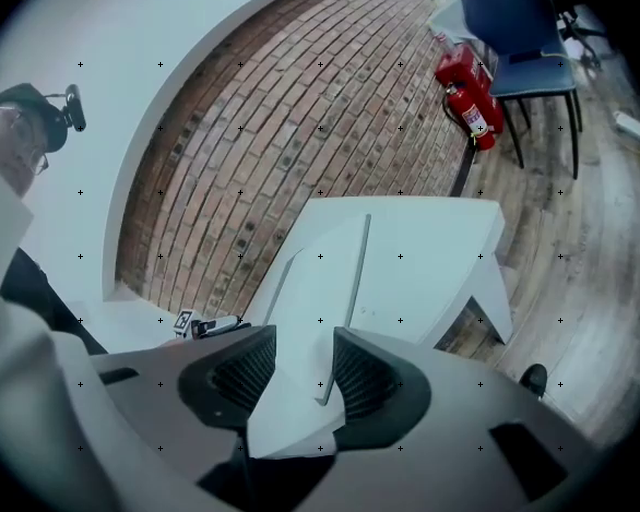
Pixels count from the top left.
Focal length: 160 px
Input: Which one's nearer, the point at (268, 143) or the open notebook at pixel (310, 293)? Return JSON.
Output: {"value": "open notebook at pixel (310, 293)"}
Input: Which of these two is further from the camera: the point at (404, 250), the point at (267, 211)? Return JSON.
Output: {"value": "point at (267, 211)"}
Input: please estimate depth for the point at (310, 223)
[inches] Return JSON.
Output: {"value_in": 16.4}
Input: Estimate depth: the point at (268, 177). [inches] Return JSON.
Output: {"value_in": 22.0}
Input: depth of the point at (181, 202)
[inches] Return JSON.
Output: {"value_in": 19.7}
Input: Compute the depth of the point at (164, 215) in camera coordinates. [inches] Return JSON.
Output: {"value_in": 19.4}
